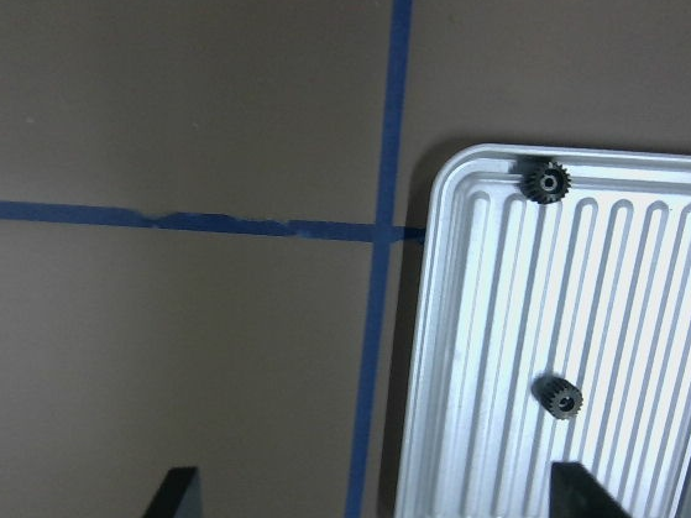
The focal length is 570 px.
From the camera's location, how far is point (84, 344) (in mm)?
321

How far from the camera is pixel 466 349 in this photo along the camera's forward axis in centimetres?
33.5

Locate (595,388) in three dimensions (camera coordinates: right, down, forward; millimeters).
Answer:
(149, 78, 346)

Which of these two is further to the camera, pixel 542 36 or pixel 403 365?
pixel 403 365

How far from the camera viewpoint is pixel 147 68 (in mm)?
290

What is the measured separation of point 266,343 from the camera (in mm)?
328

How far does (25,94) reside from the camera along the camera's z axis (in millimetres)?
288

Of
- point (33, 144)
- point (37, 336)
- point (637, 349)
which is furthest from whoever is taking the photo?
point (637, 349)

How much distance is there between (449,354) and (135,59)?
232 mm

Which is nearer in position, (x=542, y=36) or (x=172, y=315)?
(x=542, y=36)

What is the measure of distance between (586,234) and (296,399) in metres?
0.190

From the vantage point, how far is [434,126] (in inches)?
12.05

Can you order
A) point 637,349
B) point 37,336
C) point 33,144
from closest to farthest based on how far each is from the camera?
point 33,144 < point 37,336 < point 637,349

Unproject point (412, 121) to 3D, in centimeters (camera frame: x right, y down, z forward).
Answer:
(3.5, -7.2, 30.5)

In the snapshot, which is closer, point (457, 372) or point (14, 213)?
point (14, 213)

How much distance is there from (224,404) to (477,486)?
165 mm

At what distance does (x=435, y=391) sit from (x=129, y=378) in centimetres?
17.9

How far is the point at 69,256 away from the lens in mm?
309

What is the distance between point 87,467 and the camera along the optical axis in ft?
1.111

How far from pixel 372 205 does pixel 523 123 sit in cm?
9.0

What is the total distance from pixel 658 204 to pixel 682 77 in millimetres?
67

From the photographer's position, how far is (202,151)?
30.1 centimetres

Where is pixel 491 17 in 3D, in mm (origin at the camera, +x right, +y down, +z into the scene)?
(74, -122, 295)
